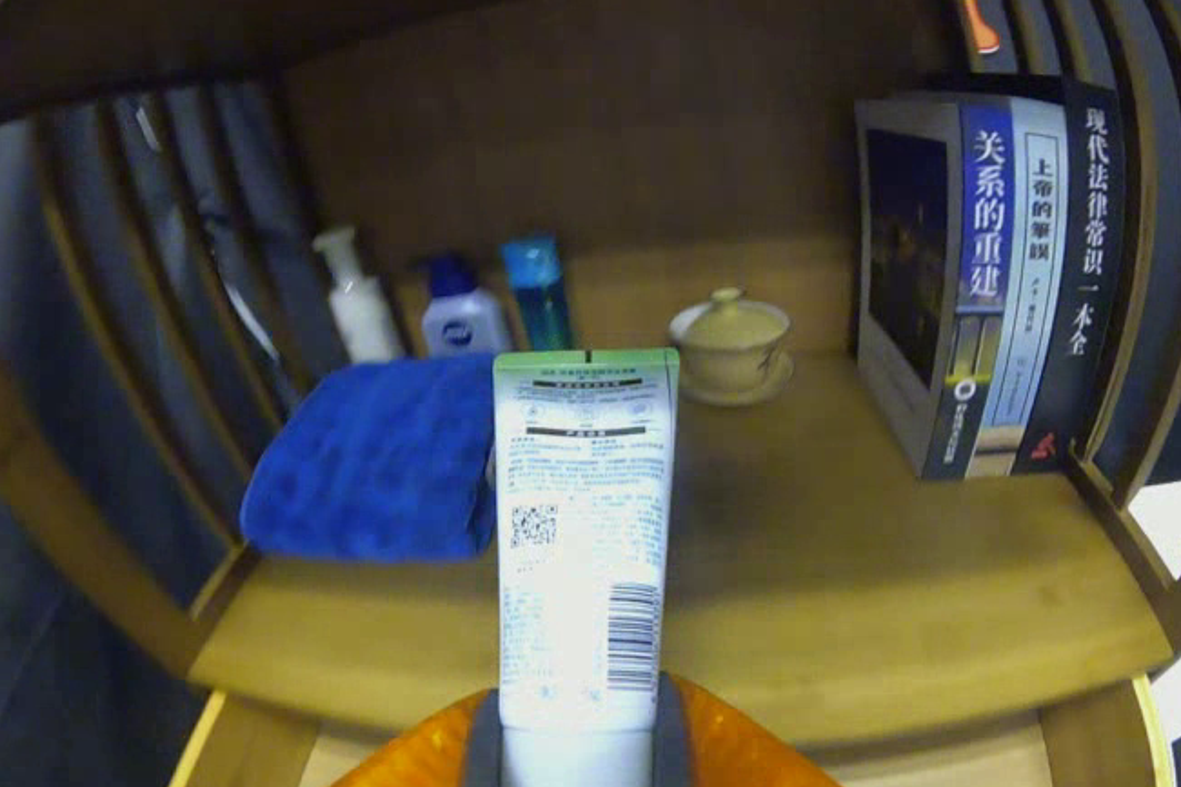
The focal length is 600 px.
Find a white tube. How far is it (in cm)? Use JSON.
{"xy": [582, 542], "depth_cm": 11.9}
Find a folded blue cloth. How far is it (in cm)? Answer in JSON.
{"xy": [373, 460], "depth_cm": 35.7}
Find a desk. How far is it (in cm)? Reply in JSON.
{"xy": [854, 597], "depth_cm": 26.5}
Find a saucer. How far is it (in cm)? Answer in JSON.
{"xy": [738, 398], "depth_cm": 40.8}
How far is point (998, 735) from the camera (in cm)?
24.2
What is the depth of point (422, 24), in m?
0.320
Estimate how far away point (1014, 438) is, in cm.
28.2
